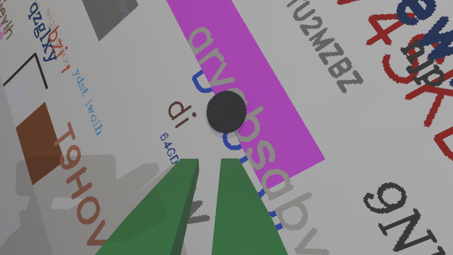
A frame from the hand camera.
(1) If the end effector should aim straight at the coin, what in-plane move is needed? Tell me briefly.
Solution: Just 0.5 cm to the right and 0.7 cm up.
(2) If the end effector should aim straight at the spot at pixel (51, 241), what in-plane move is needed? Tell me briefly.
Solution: Just 12.8 cm to the left and 10.0 cm down.
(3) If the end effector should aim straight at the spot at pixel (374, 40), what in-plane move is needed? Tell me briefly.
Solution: Just 7.8 cm to the right and 4.8 cm up.
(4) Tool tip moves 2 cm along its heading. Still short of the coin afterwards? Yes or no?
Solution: yes
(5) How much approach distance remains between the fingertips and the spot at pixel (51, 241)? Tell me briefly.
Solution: Estimated 7.7 cm.
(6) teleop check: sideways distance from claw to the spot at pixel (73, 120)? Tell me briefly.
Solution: 11.2 cm to the left, approximately.
